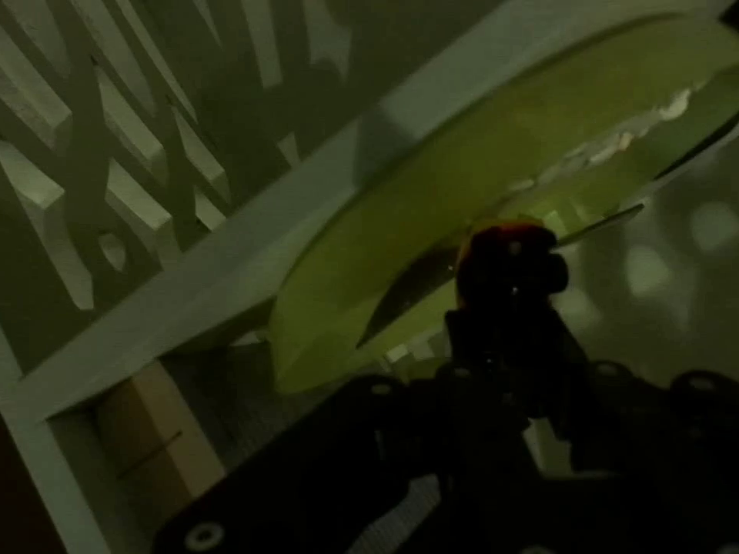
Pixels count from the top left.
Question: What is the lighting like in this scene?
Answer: The scene is dimly lit, with dark shadows across it.

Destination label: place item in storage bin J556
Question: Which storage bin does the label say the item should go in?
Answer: Bin J556

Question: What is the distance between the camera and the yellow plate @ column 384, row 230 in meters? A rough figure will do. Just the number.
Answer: 0.13

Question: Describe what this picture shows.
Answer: A dark robot gripper reaches toward a yellow-green, plate-like object by a pale rail, with a slatted white structure in the dim background.

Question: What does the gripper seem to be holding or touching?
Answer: A yellow-green, plate-like object

